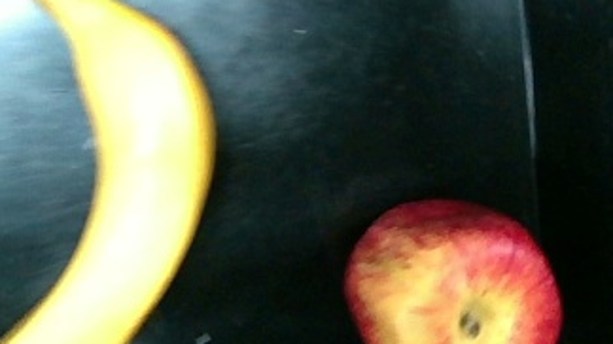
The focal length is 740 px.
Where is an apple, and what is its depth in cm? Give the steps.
Pixel: (453, 297)
Opposite edges: (364, 343), (543, 253)
Apparent span = √((543 − 364)² + (343 − 253)²) = 200 px
Actual span ≈ 7.0 cm
Distance = focal length × actual span / apparent span = 740 × 7.0 / 200 = 25.9 cm
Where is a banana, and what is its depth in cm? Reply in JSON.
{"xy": [146, 99], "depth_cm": 24.8}
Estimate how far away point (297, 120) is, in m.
0.288
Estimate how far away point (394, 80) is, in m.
0.294
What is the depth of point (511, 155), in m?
0.308
